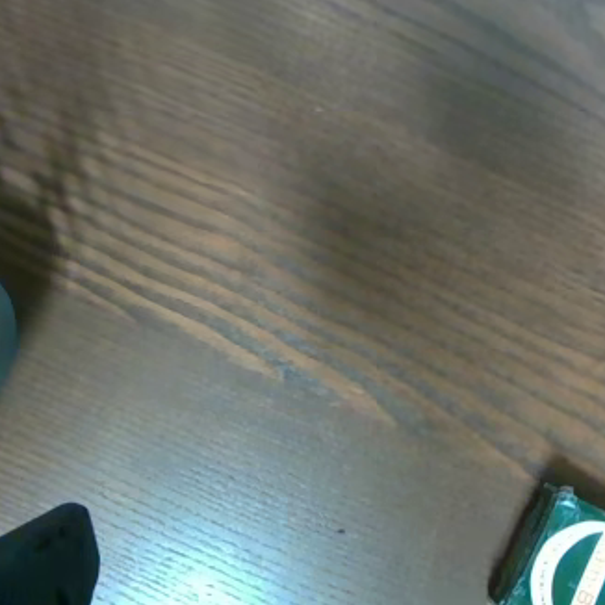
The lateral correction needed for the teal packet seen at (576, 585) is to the right.
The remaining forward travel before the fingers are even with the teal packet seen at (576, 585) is 11.8 centimeters.
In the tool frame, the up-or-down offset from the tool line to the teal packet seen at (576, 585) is 14.8 centimeters down.
